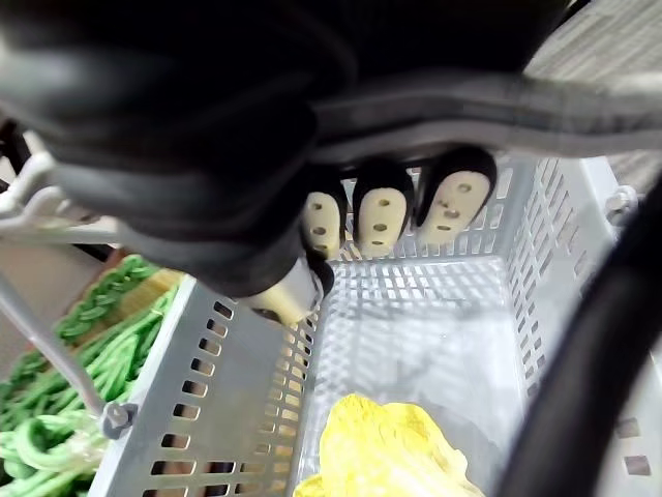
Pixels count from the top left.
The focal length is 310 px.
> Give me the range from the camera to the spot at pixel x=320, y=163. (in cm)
7.9 cm
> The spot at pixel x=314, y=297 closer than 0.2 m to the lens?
yes
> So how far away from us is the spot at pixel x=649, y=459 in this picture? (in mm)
122 mm
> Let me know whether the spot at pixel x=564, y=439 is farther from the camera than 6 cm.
yes
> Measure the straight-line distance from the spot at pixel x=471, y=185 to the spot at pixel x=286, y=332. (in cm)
24.3 cm
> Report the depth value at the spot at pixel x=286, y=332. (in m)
0.296 m
